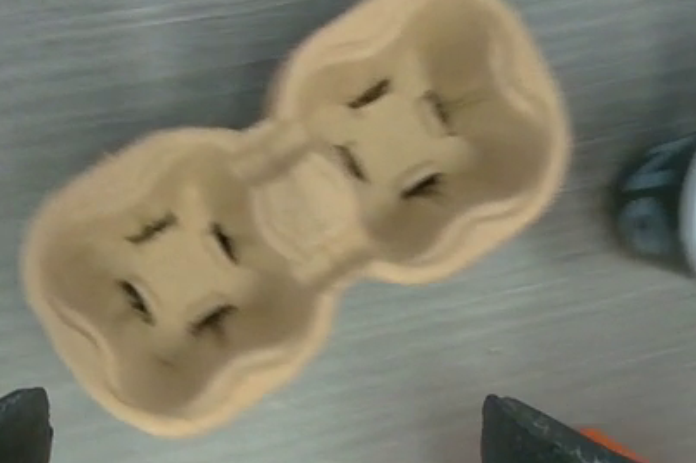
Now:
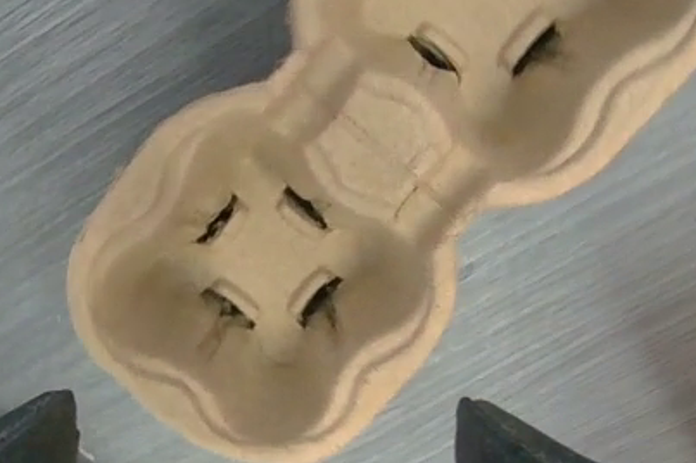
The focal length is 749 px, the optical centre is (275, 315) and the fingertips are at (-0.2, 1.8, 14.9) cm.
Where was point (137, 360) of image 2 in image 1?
[64, 310]
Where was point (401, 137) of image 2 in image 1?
[324, 205]
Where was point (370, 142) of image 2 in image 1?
[303, 200]
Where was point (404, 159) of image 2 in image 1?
[322, 221]
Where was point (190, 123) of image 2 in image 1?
[175, 139]
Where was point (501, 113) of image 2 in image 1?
[387, 220]
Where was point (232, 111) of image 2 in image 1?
[209, 143]
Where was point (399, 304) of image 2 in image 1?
[280, 330]
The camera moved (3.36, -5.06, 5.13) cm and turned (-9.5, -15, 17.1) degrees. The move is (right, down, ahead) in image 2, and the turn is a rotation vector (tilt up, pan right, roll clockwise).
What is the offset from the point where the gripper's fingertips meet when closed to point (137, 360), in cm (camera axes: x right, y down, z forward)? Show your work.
Same point in image 1: (64, 310)
Lens distortion: small
Corrected for the turn = (64, 310) rotated by (9.5, 15, -17.1) degrees = (251, 220)
Shift in y = 220 - 360 = -140 px
Pixels from centre = 220 - 315 = -95 px
Depth = (focal length * move down - pixels from centre * move ahead) / shift = (749 * (-5.06) - (-95) * 5.13) / (-140) = (-3789.94 - (-487.35)) / (-140) = -3302.59 / (-140) = 23.6 cm
Right of the camera = (x - centre x) * depth / focal length = (137 - 275) * 23.6 / 749 = -4.3 cm
Down from the camera = (y - centre y) * depth / focal length = (360 - 315) * 23.6 / 749 = 1.4 cm
Offset = (right, down, depth) - fingertips = (-4.3, 1.4, 23.6) - (-0.2, 1.8, 14.9) = (-4.1, -0.4, 8.7) cm
Would the fingertips close on that exact spot? no
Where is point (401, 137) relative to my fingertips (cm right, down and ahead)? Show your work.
Same point in image 1: (324, 205)
Lens distortion: small
Corrected for the turn = (324, 205) rotated by (9.5, 15, -17.1) degrees = (475, 25)
Shift in y = 25 - 137 = -112 px
Pixels from centre = 25 - 315 = -290 px
Depth = (focal length * move down - pixels from centre * move ahead) / shift = (749 * (-5.06) - (-290) * 5.13) / (-112) = (-3789.94 - (-1487.7)) / (-112) = -2302.24 / (-112) = 20.6 cm
Right of the camera = (x - centre x) * depth / focal length = (401 - 275) * 20.6 / 749 = 3.5 cm
Down from the camera = (y - centre y) * depth / focal length = (137 - 315) * 20.6 / 749 = -4.9 cm
Offset = (right, down, depth) - fingertips = (3.5, -4.9, 20.6) - (-0.2, 1.8, 14.9) = (3.7, -6.7, 5.7) cm
Would the fingertips close on that exact spot? no
